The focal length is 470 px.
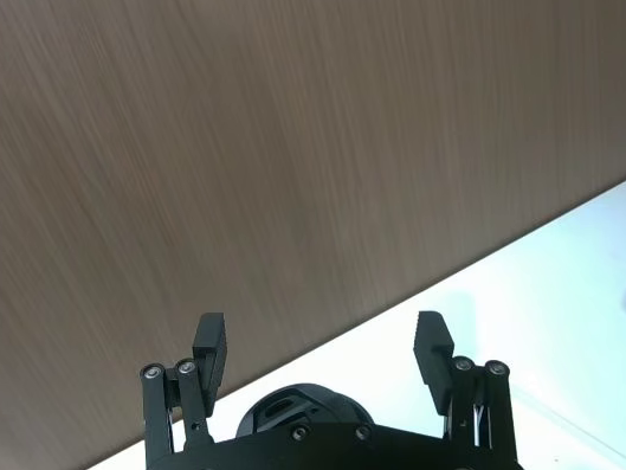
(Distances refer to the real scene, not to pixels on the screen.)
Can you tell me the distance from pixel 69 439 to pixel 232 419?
5.73 inches

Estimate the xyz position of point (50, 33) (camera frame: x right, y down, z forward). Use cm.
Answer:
(-18.0, -13.8, 31.2)

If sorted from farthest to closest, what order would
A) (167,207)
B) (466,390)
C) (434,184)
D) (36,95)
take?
(434,184)
(167,207)
(36,95)
(466,390)

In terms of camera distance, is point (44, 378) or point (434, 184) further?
point (434, 184)

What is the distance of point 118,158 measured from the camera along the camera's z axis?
35.7 centimetres

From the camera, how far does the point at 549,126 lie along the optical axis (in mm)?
554

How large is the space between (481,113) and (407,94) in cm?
10.1

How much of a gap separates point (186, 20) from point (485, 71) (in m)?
0.311

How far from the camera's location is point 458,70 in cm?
47.2

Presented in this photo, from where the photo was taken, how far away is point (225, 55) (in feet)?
1.206

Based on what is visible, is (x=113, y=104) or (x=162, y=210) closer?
(x=113, y=104)

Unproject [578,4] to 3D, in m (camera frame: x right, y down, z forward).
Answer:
(0.293, -0.255, 0.513)

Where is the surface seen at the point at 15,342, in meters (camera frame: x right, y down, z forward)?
(-0.238, 0.086, 0.366)

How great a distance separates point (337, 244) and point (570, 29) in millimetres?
360

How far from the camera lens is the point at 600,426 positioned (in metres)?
0.342

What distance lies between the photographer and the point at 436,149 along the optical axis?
491mm

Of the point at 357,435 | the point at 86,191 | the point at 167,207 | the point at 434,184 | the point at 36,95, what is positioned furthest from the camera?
the point at 434,184

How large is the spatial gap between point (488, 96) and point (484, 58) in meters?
0.040

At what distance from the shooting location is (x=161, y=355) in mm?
426

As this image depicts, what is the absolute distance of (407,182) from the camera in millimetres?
488

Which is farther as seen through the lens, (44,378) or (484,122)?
(484,122)

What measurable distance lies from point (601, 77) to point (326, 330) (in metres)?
0.453

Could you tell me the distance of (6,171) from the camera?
0.326 metres
